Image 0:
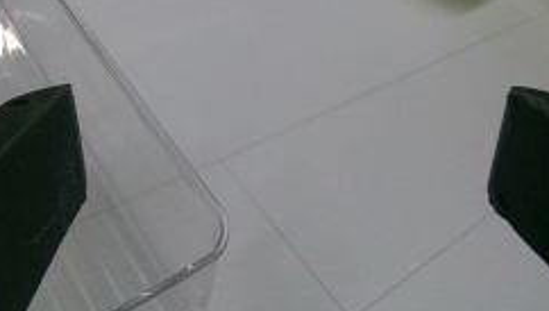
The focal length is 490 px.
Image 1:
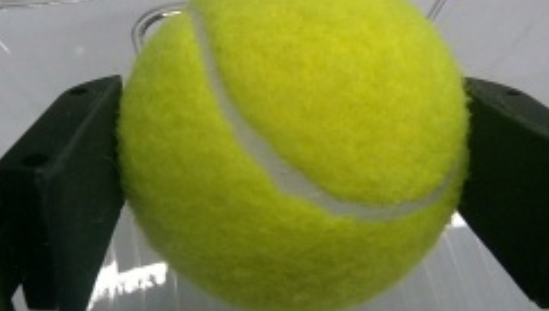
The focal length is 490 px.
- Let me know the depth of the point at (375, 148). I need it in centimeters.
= 6.4
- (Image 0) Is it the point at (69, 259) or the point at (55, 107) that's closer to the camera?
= point at (55, 107)
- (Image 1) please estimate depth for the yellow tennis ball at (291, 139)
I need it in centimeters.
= 6.3
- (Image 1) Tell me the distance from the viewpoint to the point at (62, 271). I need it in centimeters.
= 7.4
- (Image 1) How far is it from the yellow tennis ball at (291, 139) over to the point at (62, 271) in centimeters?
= 4.2
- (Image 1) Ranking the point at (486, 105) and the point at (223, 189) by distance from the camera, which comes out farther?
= point at (486, 105)
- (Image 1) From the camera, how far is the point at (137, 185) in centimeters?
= 7.6
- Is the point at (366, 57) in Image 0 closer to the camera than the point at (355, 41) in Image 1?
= no
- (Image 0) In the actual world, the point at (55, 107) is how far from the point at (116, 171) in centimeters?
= 13.3
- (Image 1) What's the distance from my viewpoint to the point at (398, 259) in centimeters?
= 7.2
